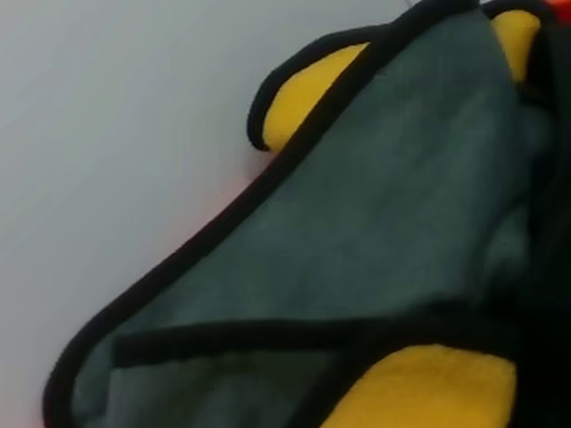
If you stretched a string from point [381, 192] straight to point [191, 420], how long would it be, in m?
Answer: 0.094
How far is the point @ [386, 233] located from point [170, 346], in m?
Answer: 0.077
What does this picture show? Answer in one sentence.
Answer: A blurry close-up shows a soft-looking grey-green fabric item with black edging and yellow parts against a plain pale surface.
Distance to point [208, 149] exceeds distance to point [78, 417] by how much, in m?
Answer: 0.054
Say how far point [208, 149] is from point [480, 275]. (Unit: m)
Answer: 0.108
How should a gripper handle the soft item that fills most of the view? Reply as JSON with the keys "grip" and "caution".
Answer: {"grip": "pinch a fold or an edge of the fabric gently", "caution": "it looks flexible, so expect it to sag or change shape when lifted"}
